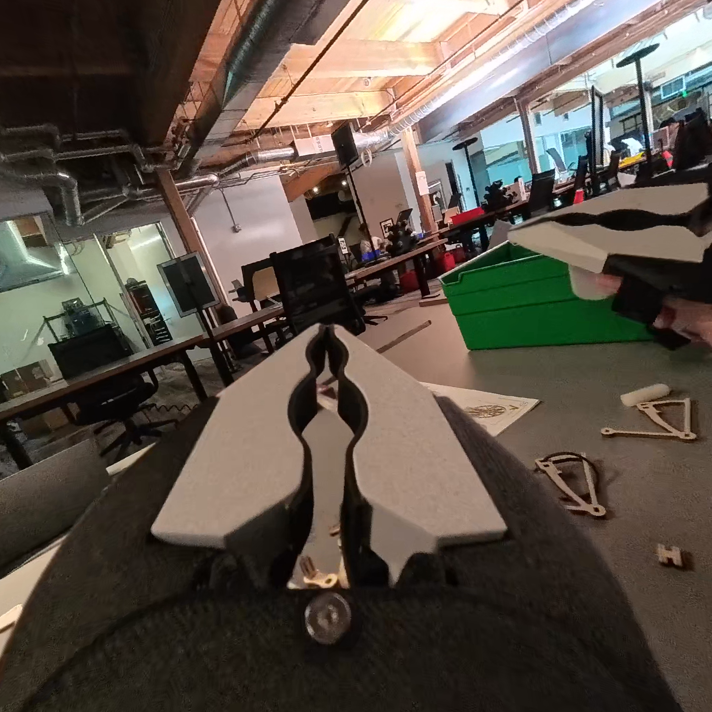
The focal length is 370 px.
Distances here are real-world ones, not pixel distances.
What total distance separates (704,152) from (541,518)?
14.857 ft

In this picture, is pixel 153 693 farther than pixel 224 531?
No

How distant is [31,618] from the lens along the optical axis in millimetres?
49

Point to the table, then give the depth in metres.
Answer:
(678, 522), 0.180 metres

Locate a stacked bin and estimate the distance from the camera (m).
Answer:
[526,302], 0.419 m

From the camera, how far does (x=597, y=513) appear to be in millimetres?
194

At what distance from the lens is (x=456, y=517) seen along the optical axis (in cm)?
6.8

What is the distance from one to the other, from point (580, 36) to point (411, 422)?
6977mm

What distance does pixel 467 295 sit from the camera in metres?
0.45

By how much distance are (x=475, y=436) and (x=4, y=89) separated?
5.14m

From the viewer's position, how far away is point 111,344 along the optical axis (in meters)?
2.82

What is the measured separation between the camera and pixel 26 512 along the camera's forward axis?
0.41 meters

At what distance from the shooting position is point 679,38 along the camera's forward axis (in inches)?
201.75

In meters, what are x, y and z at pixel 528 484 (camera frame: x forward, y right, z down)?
(0.075, 0.034, 0.026)

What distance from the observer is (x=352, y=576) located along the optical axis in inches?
7.49

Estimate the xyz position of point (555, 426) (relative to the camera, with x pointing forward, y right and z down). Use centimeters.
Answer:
(27.9, 14.5, 5.3)

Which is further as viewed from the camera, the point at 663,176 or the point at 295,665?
the point at 663,176

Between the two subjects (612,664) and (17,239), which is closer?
(612,664)

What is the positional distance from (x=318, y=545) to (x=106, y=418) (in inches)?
112.83

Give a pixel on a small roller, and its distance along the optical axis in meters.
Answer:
(645,394), 0.275 meters
